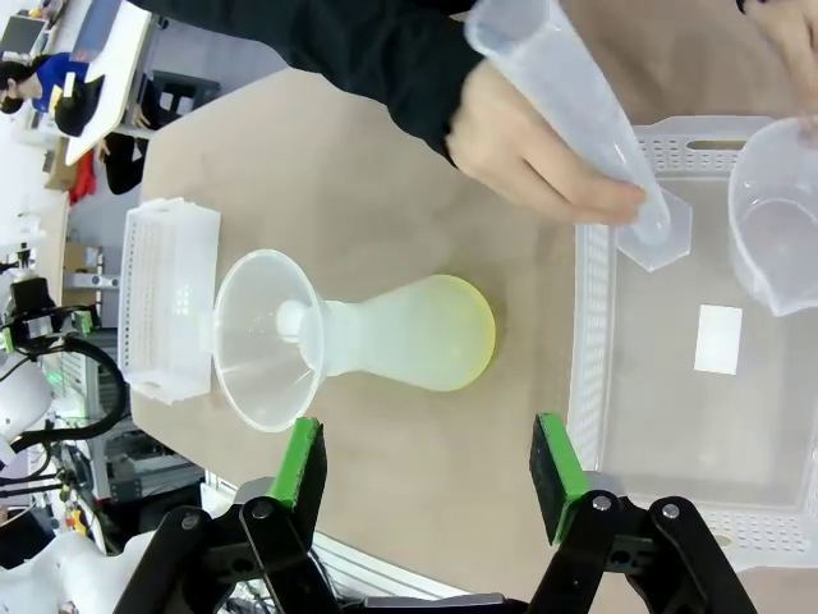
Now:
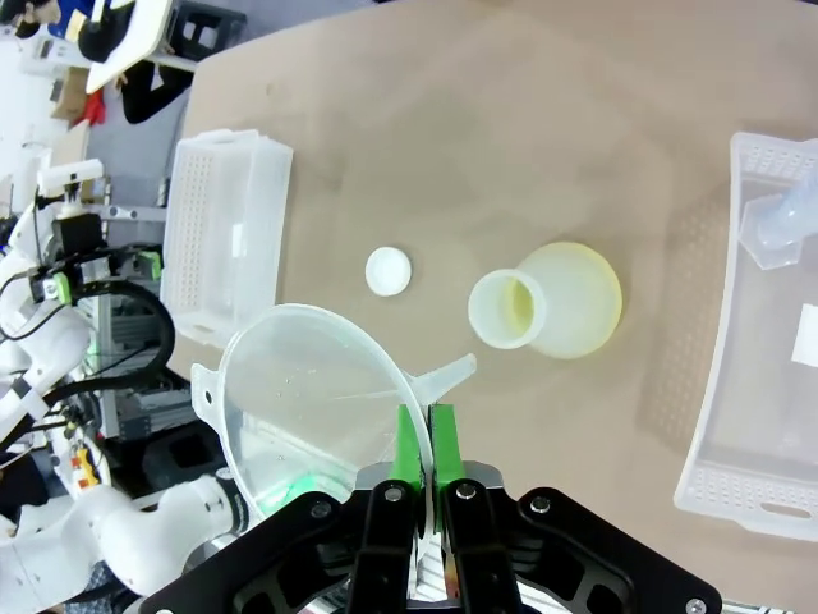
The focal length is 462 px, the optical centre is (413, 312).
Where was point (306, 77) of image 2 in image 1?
[230, 145]
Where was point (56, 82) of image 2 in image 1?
[48, 153]
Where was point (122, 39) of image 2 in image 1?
[93, 113]
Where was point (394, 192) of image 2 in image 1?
[298, 245]
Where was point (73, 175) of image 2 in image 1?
[23, 244]
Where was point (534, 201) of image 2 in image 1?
[412, 239]
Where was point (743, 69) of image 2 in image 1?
[609, 71]
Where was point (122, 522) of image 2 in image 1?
[86, 563]
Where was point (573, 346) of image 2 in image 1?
[430, 374]
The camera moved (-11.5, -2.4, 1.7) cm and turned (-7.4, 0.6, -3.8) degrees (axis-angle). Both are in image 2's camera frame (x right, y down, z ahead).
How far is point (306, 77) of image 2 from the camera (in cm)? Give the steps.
In image 1: (230, 145)
Lens distortion: too large to triangulate
Depth by eye: about 57.0 cm
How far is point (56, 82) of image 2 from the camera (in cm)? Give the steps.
In image 1: (48, 153)
Lens distortion: too large to triangulate
Depth by eye: about 282.6 cm
